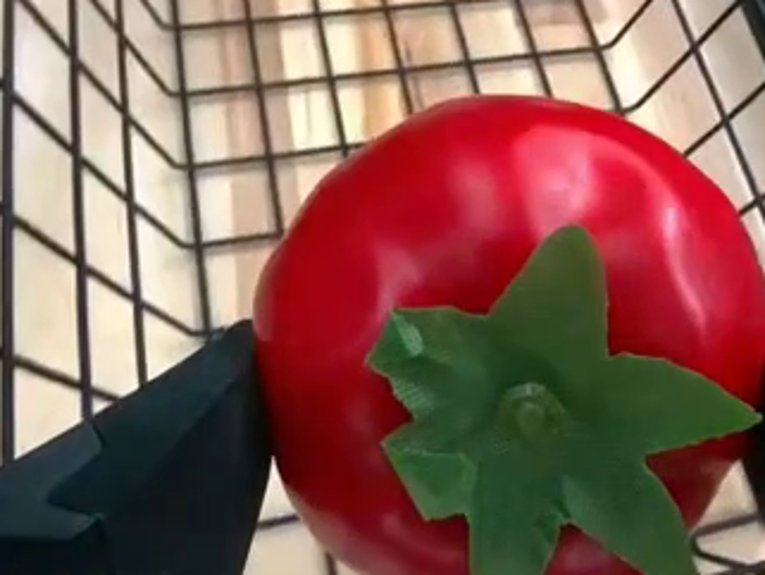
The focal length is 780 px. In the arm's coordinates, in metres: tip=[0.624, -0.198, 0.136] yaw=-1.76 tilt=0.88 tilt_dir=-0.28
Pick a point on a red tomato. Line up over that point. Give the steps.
Red tomato: at (513, 356)
Where the gripper would land: (525, 363)
Error right in the picture ≈ -0.008 m
Error up in the picture ≈ -0.009 m
Picture right, in the arm's axes = (cos(yaw), sin(yaw)) = (cos(-1.76), sin(-1.76)) = (-0.188, -0.982)
Picture up, in the arm's axes = (-sin(yaw), cos(yaw)) = (0.982, -0.188)
Move = error right × picture right + error up × picture up = -0.008 × (-0.188, -0.982) + (-0.009) × (0.982, -0.188) = (-0.007, 0.010) m
Goal = tip + move = (0.624, -0.198) + (-0.007, 0.010) = (0.617, -0.188) m
Length of the move = √((-0.007)² + 0.010²) = 0.012 m
Lined up to begin with (within 0.02 m)? 0.012 < 0.02, so yes
